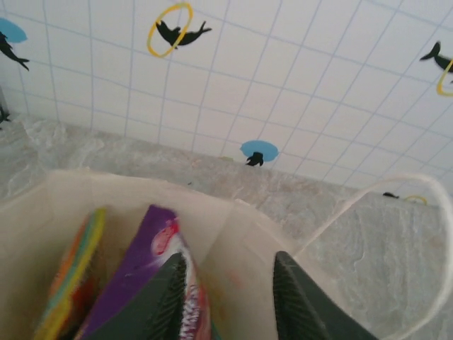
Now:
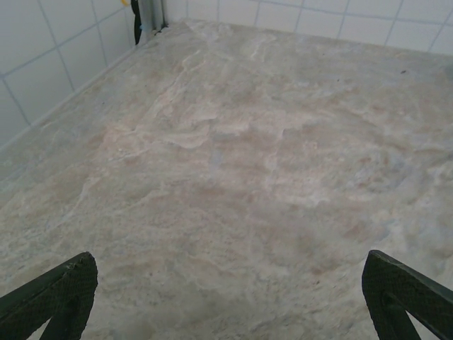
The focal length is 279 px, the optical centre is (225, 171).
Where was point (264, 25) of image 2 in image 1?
[99, 125]
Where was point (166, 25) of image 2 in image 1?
[6, 117]
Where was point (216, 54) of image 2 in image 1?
[43, 169]
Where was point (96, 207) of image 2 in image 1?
out of view
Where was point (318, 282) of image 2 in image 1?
out of view
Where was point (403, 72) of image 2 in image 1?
[189, 184]
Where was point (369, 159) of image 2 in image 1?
hidden
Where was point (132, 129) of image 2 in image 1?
out of view
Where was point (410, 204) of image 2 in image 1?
hidden
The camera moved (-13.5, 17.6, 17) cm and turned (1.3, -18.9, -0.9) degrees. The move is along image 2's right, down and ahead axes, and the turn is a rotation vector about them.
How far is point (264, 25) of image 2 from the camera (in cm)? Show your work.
Match in image 1: (99, 125)
Lens distortion: small
With the camera's turn undone = (99, 125) rotated by (-1.3, 18.9, 0.9) degrees = (199, 134)
Disparity in y = 134 - 25 = 109 px
Pixels from centre = 134 - 171 = -37 px
Depth = (focal length * move down - pixels from centre * move ahead) / disparity = (279 * 17.6 - (-37) * 17) / 109 = (4910.4 - (-629)) / 109 = 5539.4 / 109 = 50.8 cm
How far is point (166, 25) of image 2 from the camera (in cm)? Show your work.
Match in image 1: (6, 117)
Lens distortion: small
With the camera's turn undone = (6, 117) rotated by (-1.3, 18.9, 0.9) degrees = (129, 130)
Disparity in y = 130 - 25 = 105 px
Pixels from centre = 130 - 171 = -41 px
Depth = (focal length * move down - pixels from centre * move ahead) / disparity = (279 * 17.6 - (-41) * 17) / 105 = (4910.4 - (-697)) / 105 = 5607.4 / 105 = 53.4 cm
